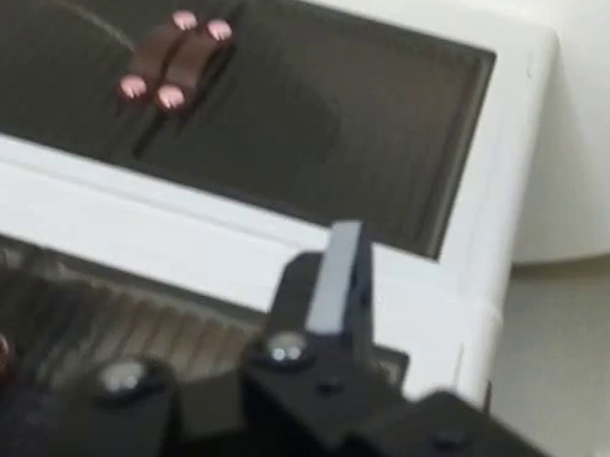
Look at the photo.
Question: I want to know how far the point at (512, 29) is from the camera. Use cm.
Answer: 64.7 cm

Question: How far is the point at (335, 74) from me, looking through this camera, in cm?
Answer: 60.0 cm

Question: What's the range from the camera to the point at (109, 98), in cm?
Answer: 56.9 cm

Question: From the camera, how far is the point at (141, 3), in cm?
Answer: 63.9 cm

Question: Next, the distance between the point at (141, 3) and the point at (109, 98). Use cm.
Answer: 10.4 cm

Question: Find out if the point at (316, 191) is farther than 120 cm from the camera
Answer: Nope

